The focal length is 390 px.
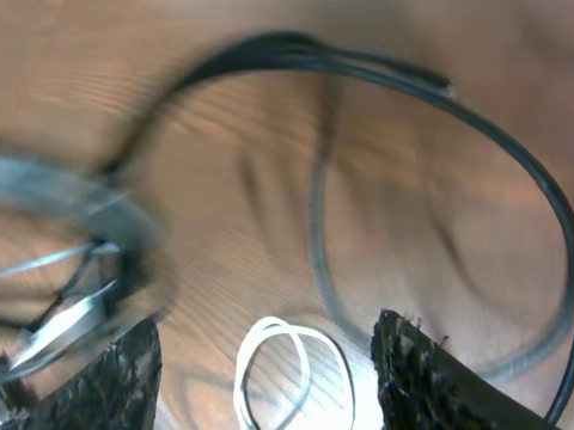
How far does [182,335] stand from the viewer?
353 millimetres

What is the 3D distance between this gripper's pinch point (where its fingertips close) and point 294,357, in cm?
20.5

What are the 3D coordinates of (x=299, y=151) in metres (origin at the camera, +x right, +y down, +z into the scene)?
(0.010, -0.054, 0.331)

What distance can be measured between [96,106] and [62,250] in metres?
0.22

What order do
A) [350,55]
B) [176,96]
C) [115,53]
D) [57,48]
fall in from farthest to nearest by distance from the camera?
[57,48], [115,53], [176,96], [350,55]

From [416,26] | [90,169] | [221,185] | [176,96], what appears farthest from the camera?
[90,169]

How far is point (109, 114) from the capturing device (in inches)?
20.91

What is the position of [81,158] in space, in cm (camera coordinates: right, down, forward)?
(-30.0, -8.3, 54.5)

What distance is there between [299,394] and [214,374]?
8.3 cm

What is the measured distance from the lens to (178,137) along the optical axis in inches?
16.89

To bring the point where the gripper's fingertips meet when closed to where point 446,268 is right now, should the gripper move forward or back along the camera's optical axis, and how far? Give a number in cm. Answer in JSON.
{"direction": "forward", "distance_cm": 15.2}

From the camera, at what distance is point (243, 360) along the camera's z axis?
31.1 cm

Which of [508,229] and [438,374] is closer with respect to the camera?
[438,374]

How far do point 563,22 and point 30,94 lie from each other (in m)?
0.85

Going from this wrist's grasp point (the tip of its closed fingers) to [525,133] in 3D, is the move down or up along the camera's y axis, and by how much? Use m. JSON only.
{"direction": "up", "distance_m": 0.084}

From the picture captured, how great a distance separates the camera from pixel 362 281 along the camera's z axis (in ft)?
0.90

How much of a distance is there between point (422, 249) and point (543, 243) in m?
0.06

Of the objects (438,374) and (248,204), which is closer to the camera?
(438,374)

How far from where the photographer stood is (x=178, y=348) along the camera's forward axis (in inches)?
13.80

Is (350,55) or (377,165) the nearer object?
(377,165)

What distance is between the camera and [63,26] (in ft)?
2.37

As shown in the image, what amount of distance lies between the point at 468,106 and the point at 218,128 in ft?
0.76

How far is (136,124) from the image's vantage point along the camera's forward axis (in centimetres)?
48.4

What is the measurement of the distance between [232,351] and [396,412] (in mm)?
252

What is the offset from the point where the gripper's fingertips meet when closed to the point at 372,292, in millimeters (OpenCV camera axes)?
(65, 18, 173)

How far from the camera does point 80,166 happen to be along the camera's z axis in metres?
0.54

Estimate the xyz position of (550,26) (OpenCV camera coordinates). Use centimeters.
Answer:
(16.2, -11.6, 24.9)
